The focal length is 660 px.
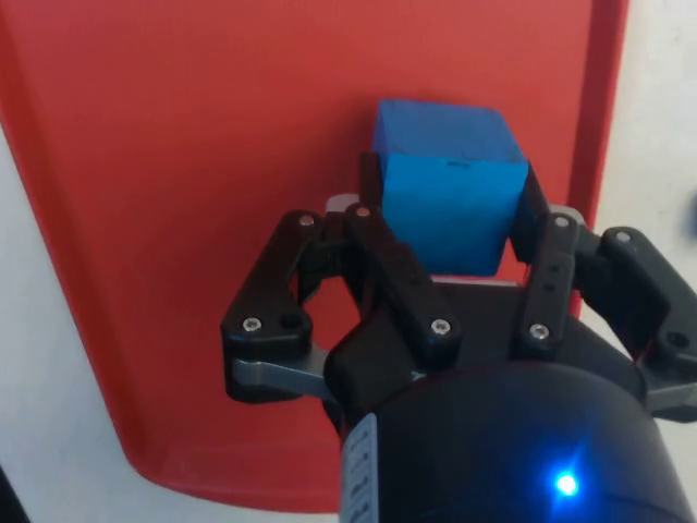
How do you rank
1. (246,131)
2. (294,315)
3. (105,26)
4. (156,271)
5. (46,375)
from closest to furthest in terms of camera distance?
(294,315) < (105,26) < (246,131) < (156,271) < (46,375)

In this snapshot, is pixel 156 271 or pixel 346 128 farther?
pixel 156 271

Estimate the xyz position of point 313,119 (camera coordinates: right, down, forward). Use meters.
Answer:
(-0.017, -0.068, 0.295)

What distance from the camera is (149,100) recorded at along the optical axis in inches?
11.35

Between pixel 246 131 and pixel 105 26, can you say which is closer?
pixel 105 26

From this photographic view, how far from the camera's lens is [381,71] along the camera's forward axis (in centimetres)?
28.4

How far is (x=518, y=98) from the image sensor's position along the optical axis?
292 mm

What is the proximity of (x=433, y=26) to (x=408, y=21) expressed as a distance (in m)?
0.011

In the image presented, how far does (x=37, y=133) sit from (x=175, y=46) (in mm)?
75

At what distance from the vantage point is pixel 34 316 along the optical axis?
0.356 m

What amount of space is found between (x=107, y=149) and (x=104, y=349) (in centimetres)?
11.4

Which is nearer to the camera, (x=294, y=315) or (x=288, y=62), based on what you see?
(x=294, y=315)

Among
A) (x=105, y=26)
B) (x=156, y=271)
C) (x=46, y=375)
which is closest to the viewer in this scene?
(x=105, y=26)

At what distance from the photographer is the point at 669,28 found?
0.279 metres

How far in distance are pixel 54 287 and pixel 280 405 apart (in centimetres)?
14.1

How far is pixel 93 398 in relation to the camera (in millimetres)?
392

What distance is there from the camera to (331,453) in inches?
16.21

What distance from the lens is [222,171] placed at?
1.011ft

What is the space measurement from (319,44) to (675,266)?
0.216 m

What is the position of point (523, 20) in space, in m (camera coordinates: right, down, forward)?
(0.071, -0.104, 0.273)

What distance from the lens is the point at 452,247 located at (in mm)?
218

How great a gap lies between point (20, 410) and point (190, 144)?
210mm

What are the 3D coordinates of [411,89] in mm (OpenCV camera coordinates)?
(26, -80, 288)
